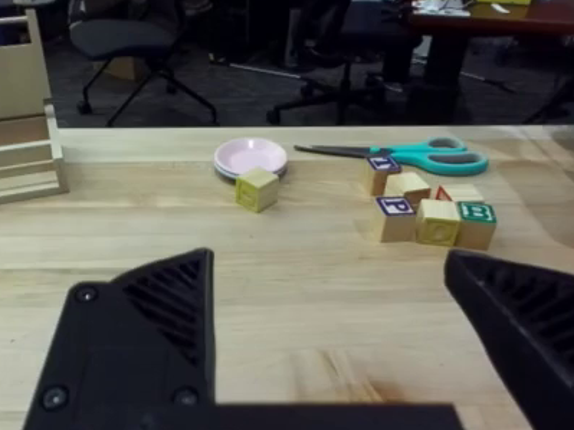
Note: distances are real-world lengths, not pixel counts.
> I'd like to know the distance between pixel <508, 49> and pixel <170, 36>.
roughly 263 cm
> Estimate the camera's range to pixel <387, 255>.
roughly 48 cm
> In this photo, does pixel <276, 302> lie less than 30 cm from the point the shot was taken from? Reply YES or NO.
NO
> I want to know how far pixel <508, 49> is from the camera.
roughly 394 cm
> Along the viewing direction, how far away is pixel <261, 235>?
roughly 49 cm
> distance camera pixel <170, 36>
roughly 237 cm
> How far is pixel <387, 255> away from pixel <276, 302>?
roughly 12 cm
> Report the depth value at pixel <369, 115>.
roughly 282 cm
